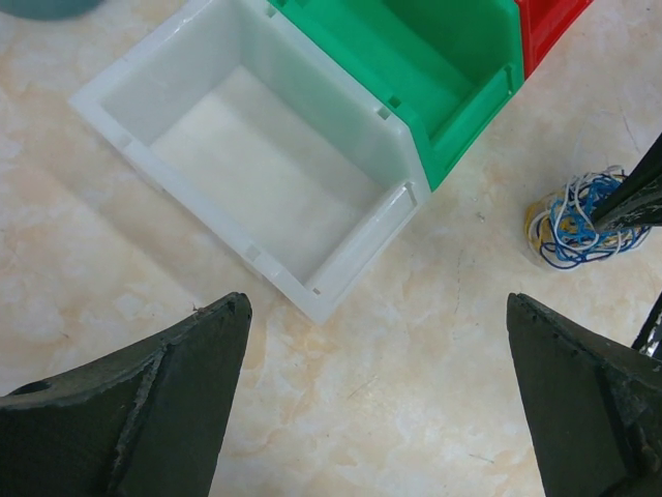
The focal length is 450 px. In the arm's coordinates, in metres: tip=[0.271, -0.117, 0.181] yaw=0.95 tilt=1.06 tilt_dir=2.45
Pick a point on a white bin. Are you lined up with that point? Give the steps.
White bin: at (239, 119)
Going straight down, the gripper lands at: (342, 321)
Offset right in the picture ≈ -0.079 m
Offset up in the picture ≈ 0.143 m
Picture right, in the arm's axes = (cos(yaw), sin(yaw)) = (cos(0.95), sin(0.95)) = (0.582, 0.813)
Picture up, in the arm's axes = (-sin(yaw), cos(yaw)) = (-0.813, 0.582)
Move = offset right · picture right + offset up · picture up = -0.079 · (0.582, 0.813) + 0.143 · (-0.813, 0.582) = (-0.162, 0.019) m
New position = tip + move = (0.271, -0.117) + (-0.162, 0.019) = (0.109, -0.098) m
Distance to move = √((-0.162)² + 0.019²) = 0.163 m
Lined up (within 0.02 m)? 0.163 ≥ 0.02, so no
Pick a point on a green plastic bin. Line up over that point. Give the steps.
Green plastic bin: at (431, 52)
Going straight down, the gripper lands at: (342, 321)
Offset right in the picture ≈ 0.068 m
Offset up in the picture ≈ 0.217 m
Picture right, in the arm's axes = (cos(yaw), sin(yaw)) = (cos(0.95), sin(0.95)) = (0.582, 0.813)
Picture up, in the arm's axes = (-sin(yaw), cos(yaw)) = (-0.813, 0.582)
Move = offset right · picture right + offset up · picture up = 0.068 · (0.582, 0.813) + 0.217 · (-0.813, 0.582) = (-0.137, 0.182) m
New position = tip + move = (0.271, -0.117) + (-0.137, 0.182) = (0.134, 0.065) m
Distance to move = √((-0.137)² + 0.182²) = 0.228 m
Lined up to begin with (within 0.02 m)? 0.228 ≥ 0.02, so no
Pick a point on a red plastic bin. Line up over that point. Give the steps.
Red plastic bin: at (547, 28)
Going straight down, the gripper lands at: (342, 321)
Offset right in the picture ≈ 0.149 m
Offset up in the picture ≈ 0.222 m
Picture right, in the arm's axes = (cos(yaw), sin(yaw)) = (cos(0.95), sin(0.95)) = (0.582, 0.813)
Picture up, in the arm's axes = (-sin(yaw), cos(yaw)) = (-0.813, 0.582)
Move = offset right · picture right + offset up · picture up = 0.149 · (0.582, 0.813) + 0.222 · (-0.813, 0.582) = (-0.094, 0.250) m
New position = tip + move = (0.271, -0.117) + (-0.094, 0.250) = (0.177, 0.133) m
Distance to move = √((-0.094)² + 0.250²) = 0.267 m
Lined up to begin with (within 0.02 m)? 0.267 ≥ 0.02, so no
